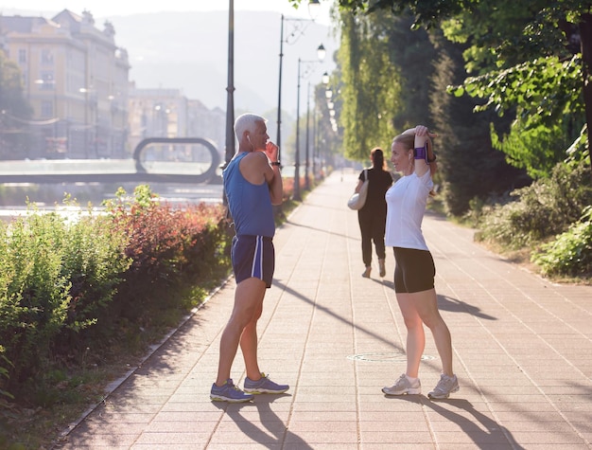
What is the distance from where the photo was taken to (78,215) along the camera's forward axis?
10.2 metres

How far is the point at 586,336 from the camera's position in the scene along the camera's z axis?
938 centimetres

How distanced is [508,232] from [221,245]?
5520 millimetres

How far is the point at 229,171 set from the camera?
6.57m

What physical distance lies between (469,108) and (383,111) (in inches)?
483

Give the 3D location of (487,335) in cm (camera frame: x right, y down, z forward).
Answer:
(171, 99, 948)

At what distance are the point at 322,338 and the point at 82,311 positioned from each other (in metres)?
2.46

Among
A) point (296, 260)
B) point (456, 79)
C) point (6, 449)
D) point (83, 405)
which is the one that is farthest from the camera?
point (456, 79)

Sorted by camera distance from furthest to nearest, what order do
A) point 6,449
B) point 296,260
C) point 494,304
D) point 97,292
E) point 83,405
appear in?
point 296,260 > point 494,304 > point 97,292 > point 83,405 > point 6,449

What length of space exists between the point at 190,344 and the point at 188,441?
338 cm

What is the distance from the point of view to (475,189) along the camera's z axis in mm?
30500

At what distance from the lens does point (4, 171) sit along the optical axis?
237 ft

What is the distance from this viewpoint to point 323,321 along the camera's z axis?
10617mm

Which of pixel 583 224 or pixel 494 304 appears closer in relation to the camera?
pixel 494 304

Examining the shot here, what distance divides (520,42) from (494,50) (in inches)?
23.9

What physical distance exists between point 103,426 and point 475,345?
388 cm

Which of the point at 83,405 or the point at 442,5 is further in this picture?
the point at 442,5

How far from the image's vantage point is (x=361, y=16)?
39656mm

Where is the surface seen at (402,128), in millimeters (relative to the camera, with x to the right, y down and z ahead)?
(4176, -3786, 41812)

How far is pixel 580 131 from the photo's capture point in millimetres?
18703

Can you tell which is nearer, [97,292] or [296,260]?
[97,292]

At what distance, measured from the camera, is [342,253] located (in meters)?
20.0

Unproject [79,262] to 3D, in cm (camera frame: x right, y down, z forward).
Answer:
(-167, 29, 821)
